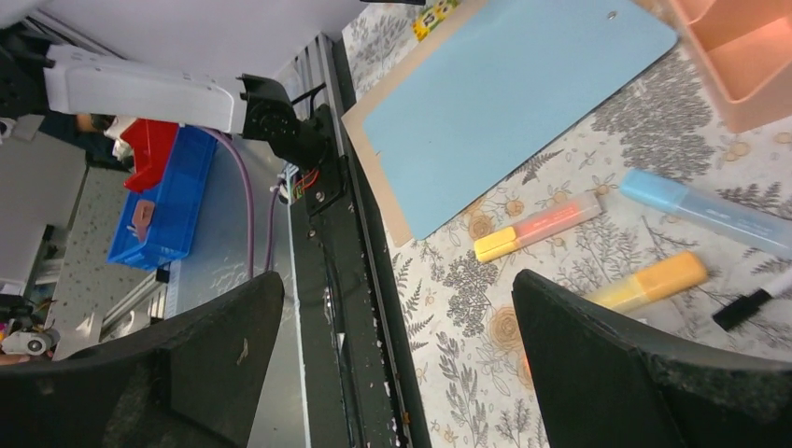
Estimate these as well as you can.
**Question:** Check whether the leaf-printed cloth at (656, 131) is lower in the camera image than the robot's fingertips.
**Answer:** No.

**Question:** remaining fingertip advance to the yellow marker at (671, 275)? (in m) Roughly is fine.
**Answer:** 0.07 metres.

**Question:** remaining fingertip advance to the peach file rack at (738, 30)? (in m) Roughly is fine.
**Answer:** 0.24 metres.

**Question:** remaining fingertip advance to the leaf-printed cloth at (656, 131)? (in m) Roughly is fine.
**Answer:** 0.20 metres.

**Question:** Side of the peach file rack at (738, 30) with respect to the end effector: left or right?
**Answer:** Right.

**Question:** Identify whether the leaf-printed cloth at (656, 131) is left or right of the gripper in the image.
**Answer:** Right.

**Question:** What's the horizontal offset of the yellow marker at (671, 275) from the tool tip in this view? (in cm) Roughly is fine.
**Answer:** Right 19 centimetres.

